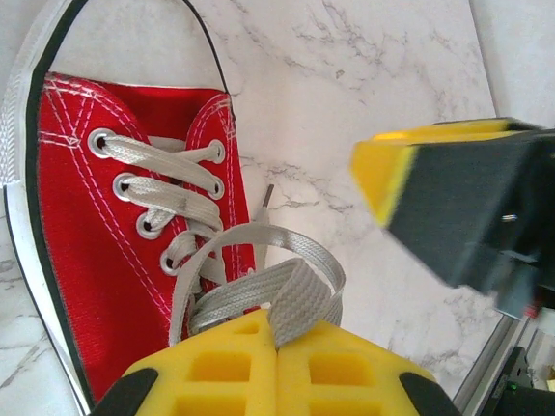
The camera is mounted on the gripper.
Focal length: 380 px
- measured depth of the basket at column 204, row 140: not visible
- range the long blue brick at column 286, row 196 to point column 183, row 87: no long blue brick visible
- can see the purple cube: false
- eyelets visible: true
